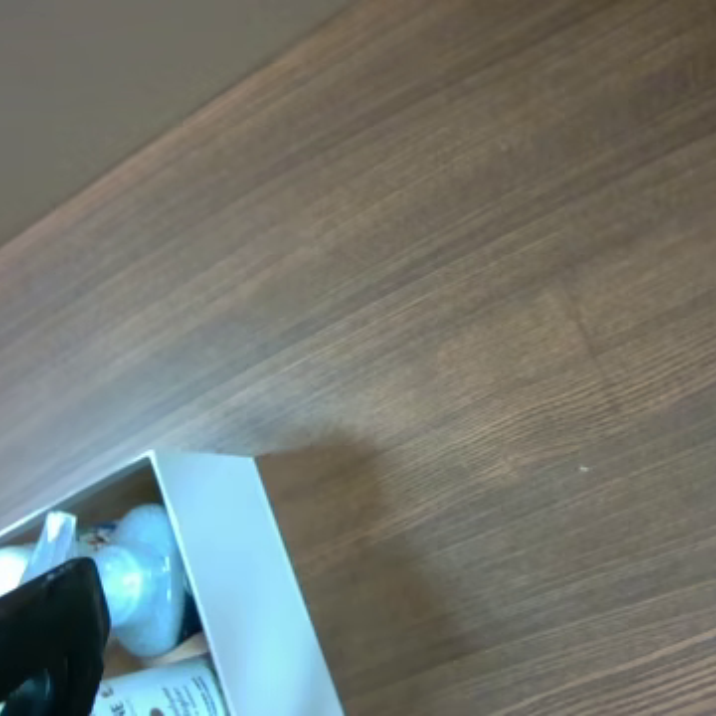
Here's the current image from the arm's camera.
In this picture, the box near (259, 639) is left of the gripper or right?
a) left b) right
a
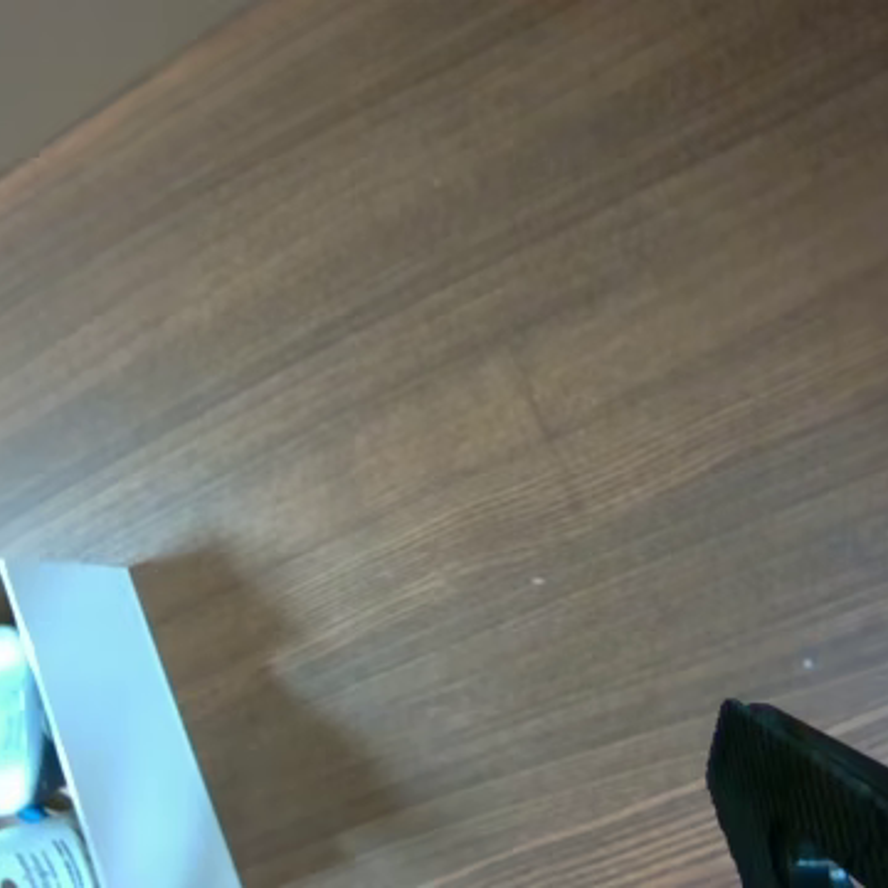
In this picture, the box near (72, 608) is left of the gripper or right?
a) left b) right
a
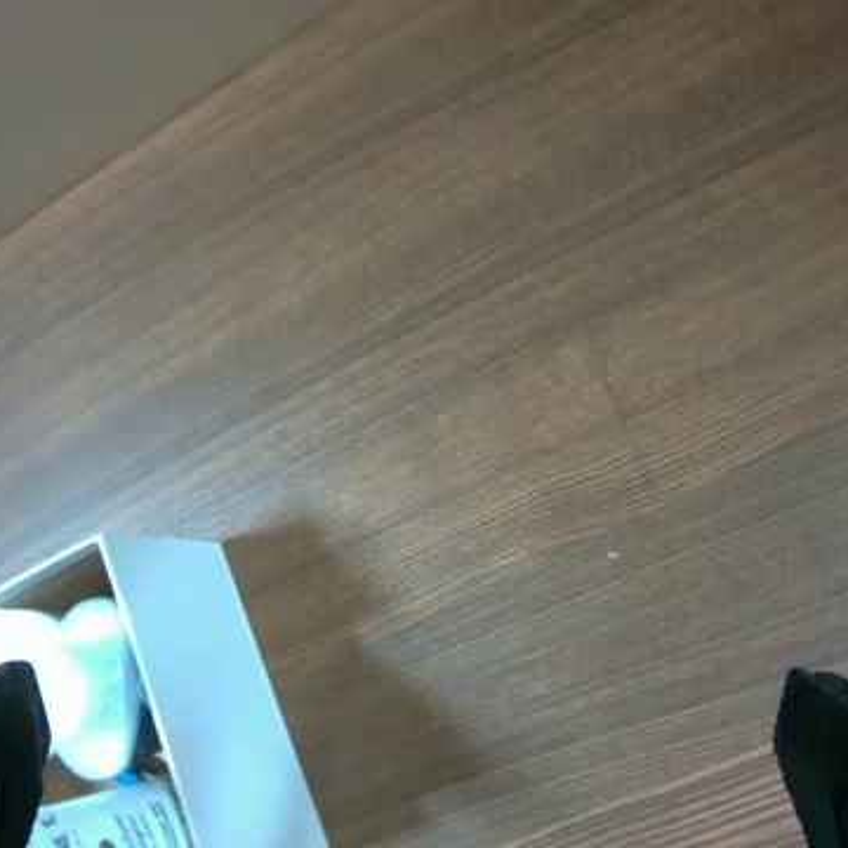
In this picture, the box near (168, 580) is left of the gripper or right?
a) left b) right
a
